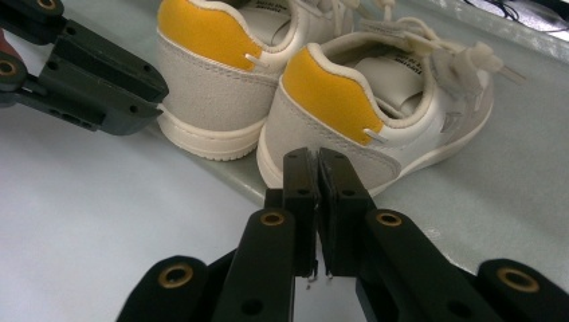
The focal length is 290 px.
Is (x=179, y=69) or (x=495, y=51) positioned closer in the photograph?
(x=179, y=69)

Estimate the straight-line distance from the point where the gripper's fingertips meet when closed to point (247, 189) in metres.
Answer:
0.043

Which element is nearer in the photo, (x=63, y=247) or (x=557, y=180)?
(x=63, y=247)

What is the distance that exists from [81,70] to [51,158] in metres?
0.068

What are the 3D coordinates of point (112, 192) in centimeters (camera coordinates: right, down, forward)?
(-8.4, 1.6, 14.2)

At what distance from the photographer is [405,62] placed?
10.9 centimetres

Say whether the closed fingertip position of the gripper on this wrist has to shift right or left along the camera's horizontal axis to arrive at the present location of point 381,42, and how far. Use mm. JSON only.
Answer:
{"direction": "right", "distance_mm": 29}

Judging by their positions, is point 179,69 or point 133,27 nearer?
point 179,69

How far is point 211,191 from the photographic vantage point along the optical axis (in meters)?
0.148

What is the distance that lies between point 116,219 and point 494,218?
190mm

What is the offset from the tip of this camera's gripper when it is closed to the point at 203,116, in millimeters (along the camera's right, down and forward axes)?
(-46, -27, 20)

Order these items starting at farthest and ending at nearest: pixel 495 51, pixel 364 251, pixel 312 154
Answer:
pixel 495 51, pixel 312 154, pixel 364 251

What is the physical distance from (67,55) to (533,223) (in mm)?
229

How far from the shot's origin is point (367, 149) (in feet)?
0.321

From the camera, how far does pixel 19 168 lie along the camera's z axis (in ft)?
0.474

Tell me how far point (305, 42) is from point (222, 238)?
93 mm

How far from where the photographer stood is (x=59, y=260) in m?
0.123

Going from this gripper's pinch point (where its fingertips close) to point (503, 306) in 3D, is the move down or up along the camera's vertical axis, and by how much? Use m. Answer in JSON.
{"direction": "down", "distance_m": 0.020}

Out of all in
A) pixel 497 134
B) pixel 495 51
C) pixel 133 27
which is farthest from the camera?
pixel 495 51

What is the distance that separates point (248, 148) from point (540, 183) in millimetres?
169

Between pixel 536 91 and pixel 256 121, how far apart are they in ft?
0.708

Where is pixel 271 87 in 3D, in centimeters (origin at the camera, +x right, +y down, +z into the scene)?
(-0.5, -3.2, 12.8)

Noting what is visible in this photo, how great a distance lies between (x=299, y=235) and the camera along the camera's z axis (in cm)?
7.6

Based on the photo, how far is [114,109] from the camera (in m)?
0.109

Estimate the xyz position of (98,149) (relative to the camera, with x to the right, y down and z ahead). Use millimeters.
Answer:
(-99, -6, 155)

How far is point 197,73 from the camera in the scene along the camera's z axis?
0.391 ft

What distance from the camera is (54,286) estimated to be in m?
0.118
